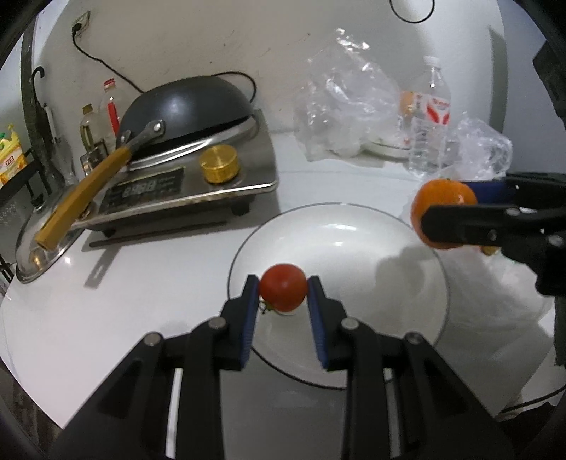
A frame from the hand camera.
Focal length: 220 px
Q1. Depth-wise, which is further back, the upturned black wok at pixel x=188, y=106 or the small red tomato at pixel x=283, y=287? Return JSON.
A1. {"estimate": "upturned black wok"}

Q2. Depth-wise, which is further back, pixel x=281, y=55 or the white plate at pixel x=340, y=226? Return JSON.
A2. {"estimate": "pixel x=281, y=55"}

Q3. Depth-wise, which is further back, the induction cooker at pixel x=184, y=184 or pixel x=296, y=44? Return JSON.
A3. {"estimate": "pixel x=296, y=44"}

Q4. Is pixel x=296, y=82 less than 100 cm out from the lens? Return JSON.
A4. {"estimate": true}

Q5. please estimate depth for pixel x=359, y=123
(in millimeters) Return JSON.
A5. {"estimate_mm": 310}

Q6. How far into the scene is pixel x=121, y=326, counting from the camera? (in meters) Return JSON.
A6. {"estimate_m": 0.154}

